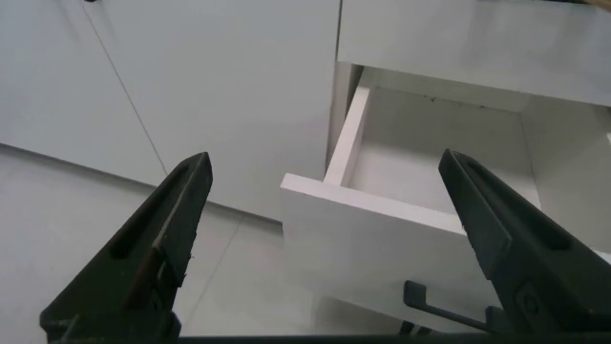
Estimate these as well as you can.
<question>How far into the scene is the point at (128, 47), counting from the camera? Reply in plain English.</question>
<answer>Roughly 18.9 in from the viewpoint.</answer>
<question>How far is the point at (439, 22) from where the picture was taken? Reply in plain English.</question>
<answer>About 12.9 in from the camera.</answer>
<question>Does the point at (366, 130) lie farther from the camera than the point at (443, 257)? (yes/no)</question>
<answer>Yes</answer>
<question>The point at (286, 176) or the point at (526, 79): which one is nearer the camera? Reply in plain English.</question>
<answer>The point at (286, 176) is the nearer one.</answer>
